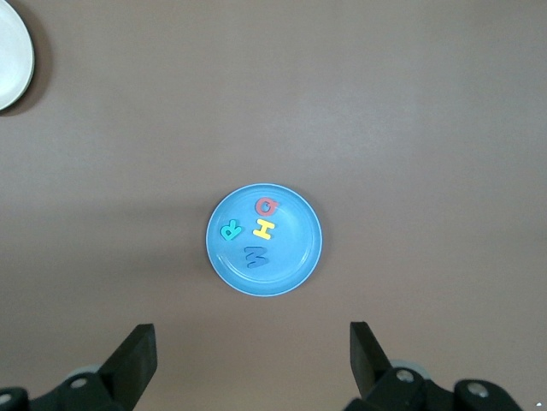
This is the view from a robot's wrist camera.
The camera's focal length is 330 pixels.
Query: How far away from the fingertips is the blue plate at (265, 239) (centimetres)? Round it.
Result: 42
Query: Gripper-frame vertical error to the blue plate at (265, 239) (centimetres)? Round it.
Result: down: 5
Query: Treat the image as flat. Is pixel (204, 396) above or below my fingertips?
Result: below
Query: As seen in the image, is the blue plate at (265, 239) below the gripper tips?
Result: no
